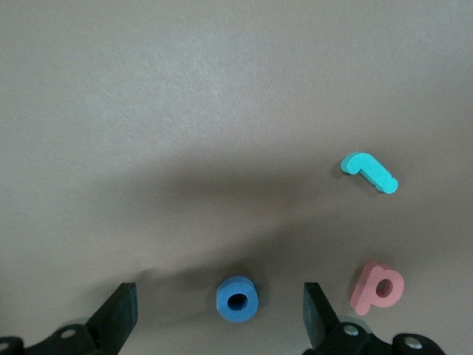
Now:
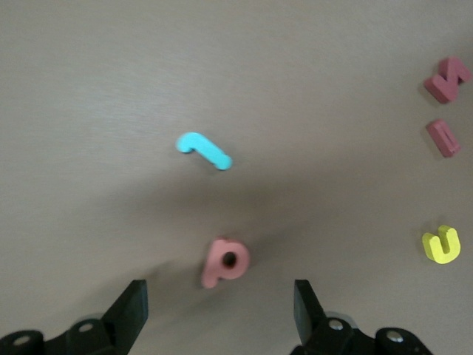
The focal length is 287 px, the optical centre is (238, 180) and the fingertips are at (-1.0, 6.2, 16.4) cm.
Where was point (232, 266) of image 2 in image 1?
[385, 295]
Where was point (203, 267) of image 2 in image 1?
[353, 291]
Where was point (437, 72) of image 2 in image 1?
out of view
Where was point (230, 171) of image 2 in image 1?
[393, 195]
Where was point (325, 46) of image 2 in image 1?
out of view
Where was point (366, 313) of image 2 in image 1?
out of view
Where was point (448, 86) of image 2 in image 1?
out of view
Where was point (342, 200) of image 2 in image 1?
out of view
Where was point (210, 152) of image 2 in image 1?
[376, 174]
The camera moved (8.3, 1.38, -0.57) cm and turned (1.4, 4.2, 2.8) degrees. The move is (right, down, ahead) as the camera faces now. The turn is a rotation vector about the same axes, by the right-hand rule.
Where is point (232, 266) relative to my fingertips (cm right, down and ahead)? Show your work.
Same point in image 1: (385, 295)
Lens distortion: small
Without the rotation = (385, 295) rotated by (-1.4, -4.2, -2.8) degrees = (366, 292)
Disparity in x = 366 − 232 = 134 px
Pixels from centre = 366 − 238 = 128 px
Depth = (focal length × move right − pixels from centre × move ahead) / disparity = (287 × 8.3 − 128 × (-0.57)) / 134 = (2382.1 − (-72.96)) / 134 = 2455.06 / 134 = 18.3 cm
Right of the camera = (x − centre x) × depth / focal length = (232 − 238) × 18.3 / 287 = -0.4 cm
Down from the camera = (y − centre y) × depth / focal length = (266 − 180) × 18.3 / 287 = 5.5 cm
From the fingertips = (right, down, depth) − fingertips = (-0.4, 5.5, 18.3) − (-1.0, 6.2, 16.4) = (0.6, -0.7, 1.9) cm
Would the fingertips close on that exact spot? no
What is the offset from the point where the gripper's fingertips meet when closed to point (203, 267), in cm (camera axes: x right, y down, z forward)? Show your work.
Same point in image 1: (353, 291)
Lens distortion: small
Without the rotation = (353, 291) rotated by (-1.4, -4.2, -2.8) degrees = (335, 291)
Disparity in x = 335 − 203 = 132 px
Pixels from centre = 335 − 238 = 97 px
Depth = (focal length × move right − pixels from centre × move ahead) / disparity = (287 × 8.3 − 97 × (-0.57)) / 132 = (2382.1 − (-55.29)) / 132 = 2437.39 / 132 = 18.5 cm
Right of the camera = (x − centre x) × depth / focal length = (203 − 238) × 18.5 / 287 = -2.3 cm
Down from the camera = (y − centre y) × depth / focal length = (267 − 180) × 18.5 / 287 = 5.6 cm
From the fingertips = (right, down, depth) − fingertips = (-2.3, 5.6, 18.5) − (-1.0, 6.2, 16.4) = (-1.3, -0.6, 2.1) cm
Would the fingertips close on that exact spot? no
